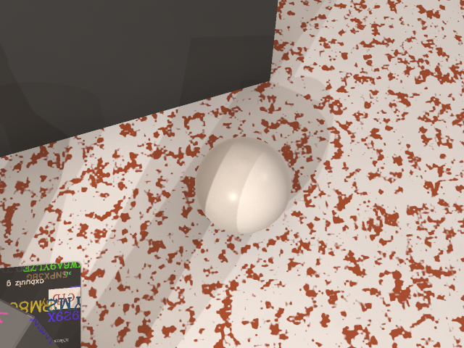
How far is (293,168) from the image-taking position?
0.471 meters

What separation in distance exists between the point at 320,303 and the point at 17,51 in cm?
22.1

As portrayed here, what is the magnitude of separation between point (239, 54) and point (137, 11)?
0.288 ft

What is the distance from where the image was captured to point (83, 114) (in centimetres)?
46.2

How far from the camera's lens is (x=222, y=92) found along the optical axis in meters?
0.495

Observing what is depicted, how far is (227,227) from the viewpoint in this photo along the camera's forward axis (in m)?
0.422

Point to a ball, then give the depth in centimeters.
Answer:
[243,185], 40.5 centimeters

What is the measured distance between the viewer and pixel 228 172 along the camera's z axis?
1.337 ft

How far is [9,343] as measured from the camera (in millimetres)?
246

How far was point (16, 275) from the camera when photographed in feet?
1.428

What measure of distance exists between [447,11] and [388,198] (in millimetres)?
160

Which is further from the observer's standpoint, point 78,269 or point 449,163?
point 449,163

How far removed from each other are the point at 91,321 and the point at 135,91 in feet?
0.467

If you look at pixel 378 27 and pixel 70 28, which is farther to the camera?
pixel 378 27

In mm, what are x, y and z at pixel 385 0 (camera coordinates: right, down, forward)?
(111, -126, 536)

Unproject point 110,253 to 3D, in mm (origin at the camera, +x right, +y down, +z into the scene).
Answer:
(-73, 48, 443)

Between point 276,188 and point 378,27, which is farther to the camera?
point 378,27

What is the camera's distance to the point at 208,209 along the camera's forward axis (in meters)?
0.419
